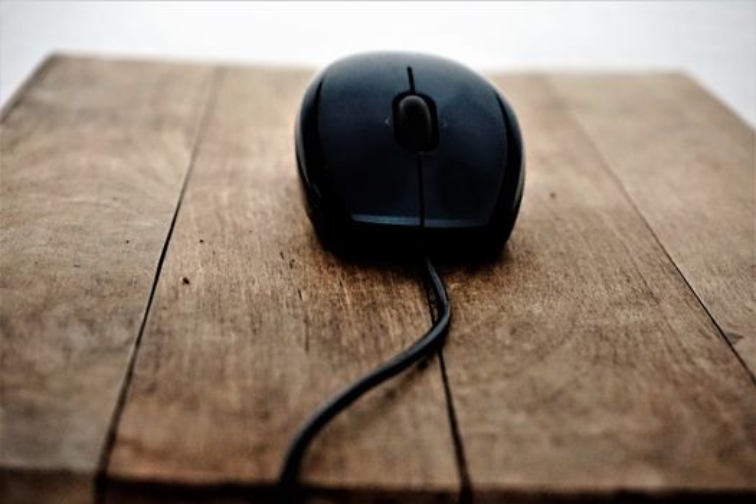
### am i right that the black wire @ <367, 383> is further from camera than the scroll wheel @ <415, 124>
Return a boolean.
false

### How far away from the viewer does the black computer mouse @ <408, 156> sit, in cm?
~34cm

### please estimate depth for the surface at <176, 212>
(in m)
~0.38m

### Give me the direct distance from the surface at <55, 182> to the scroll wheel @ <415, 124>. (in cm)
~12cm

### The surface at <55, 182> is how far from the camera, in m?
~0.39m

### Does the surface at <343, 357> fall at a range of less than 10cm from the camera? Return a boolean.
false

